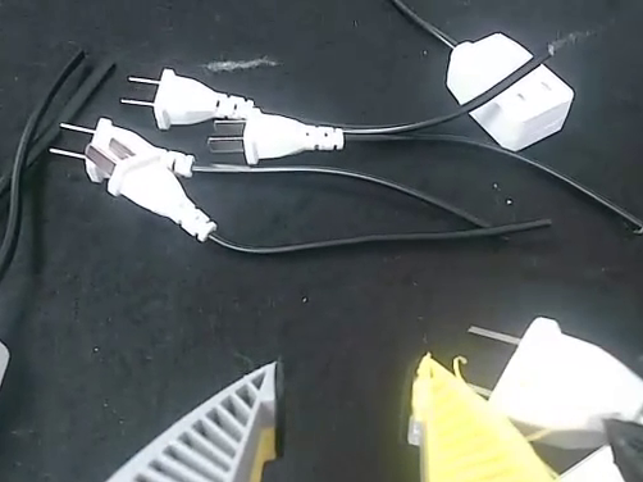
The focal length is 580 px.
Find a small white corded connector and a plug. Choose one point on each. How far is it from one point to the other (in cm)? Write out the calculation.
Small white corded connector: at (141, 176), depth ≈ 22.3 cm
Plug: at (267, 135), depth ≈ 23.7 cm
Gap in the image plane ≈ 5.0 cm
Depth gap = 23.7 − 22.3 = 1.4 cm
Total distance = √(gap in the image plane² + depth gap²) = √(5.0² + 1.4²) = 5.2 cm
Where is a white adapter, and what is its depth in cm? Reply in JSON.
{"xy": [530, 109], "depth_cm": 23.3}
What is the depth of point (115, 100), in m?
0.26
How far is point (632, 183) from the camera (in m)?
0.24
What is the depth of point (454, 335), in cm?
20.9
